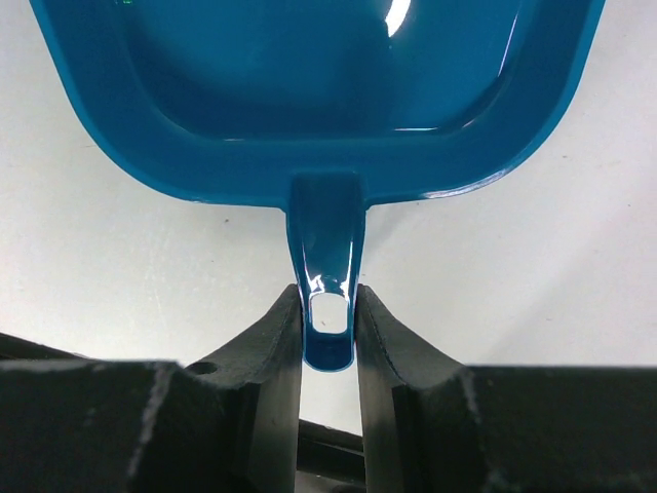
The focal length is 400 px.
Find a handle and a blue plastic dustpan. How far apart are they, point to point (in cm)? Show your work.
Handle: pixel (326, 204), depth ≈ 10.6 cm
Blue plastic dustpan: pixel (322, 110), depth ≈ 10.8 cm
Offset across the image ≈ 2.6 cm
Depth offset = 10.8 − 10.6 = 0.2 cm
Total distance = √(offset across the image² + depth offset²) = √(2.6² + 0.2²) = 2.6 cm
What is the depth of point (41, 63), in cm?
12.6
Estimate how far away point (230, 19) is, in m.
0.099
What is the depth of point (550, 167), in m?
0.150
